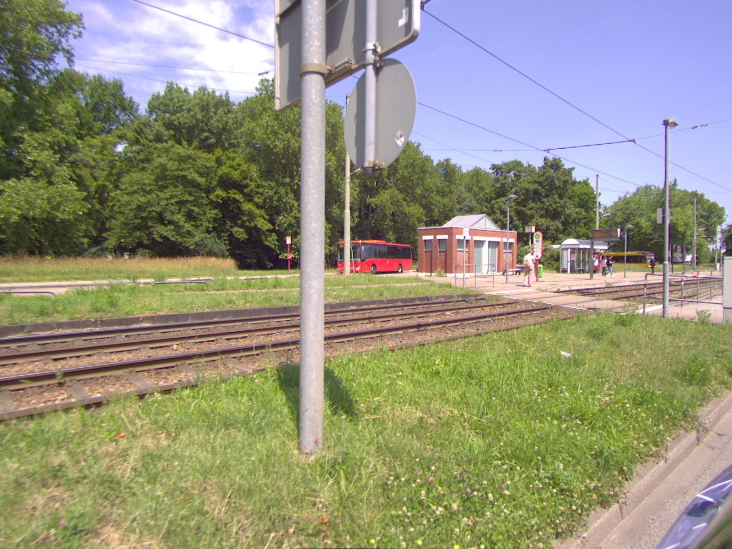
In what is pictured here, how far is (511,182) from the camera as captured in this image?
67.1 metres

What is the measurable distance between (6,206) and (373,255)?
2721 centimetres

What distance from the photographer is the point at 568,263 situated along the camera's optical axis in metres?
41.7

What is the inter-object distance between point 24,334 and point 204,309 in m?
3.57

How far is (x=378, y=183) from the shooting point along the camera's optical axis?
246ft

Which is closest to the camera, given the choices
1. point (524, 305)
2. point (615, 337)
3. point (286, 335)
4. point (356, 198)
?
point (615, 337)

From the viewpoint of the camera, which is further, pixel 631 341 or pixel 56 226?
pixel 56 226

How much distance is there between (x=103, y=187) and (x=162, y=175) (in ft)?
34.4

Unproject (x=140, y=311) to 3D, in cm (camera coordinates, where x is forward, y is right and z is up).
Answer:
(960, -486, -77)

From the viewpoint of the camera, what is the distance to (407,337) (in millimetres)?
8452

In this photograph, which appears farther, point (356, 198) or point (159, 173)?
point (356, 198)

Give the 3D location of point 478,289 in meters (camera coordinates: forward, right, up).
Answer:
(18.29, 4.48, -0.56)

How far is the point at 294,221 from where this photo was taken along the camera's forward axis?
49235 mm

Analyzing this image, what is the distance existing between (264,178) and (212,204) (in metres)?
6.47

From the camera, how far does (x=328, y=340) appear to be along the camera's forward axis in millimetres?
7968

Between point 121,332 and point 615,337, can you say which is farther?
point 121,332

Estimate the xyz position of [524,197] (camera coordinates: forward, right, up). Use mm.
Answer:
(62932, 21636, 10158)

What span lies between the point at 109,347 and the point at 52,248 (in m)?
28.5

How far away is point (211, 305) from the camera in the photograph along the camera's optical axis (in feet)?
35.4

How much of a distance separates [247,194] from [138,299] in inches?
1450

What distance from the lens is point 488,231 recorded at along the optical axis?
109ft

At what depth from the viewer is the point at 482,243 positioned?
33179mm

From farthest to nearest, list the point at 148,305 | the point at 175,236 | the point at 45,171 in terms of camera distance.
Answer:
the point at 175,236 > the point at 45,171 > the point at 148,305
